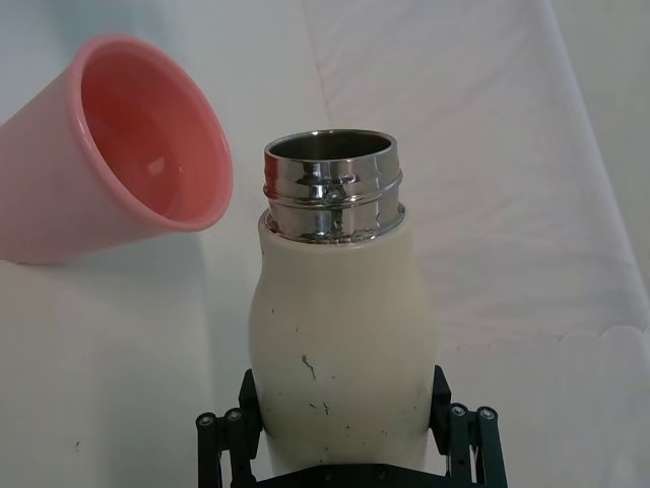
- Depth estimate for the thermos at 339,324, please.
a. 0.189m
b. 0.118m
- b
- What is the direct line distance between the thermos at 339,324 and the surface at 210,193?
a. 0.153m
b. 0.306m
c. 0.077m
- c
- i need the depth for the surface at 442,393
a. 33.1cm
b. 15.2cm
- b
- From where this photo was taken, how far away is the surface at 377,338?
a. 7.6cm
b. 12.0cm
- b
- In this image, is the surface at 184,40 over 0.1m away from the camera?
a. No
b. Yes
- b
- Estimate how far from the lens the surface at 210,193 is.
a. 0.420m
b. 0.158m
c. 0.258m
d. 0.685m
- b
